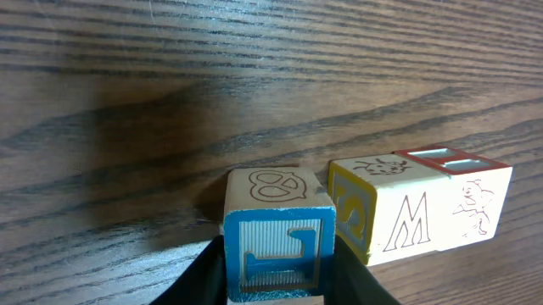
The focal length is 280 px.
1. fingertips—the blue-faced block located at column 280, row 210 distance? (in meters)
0.030
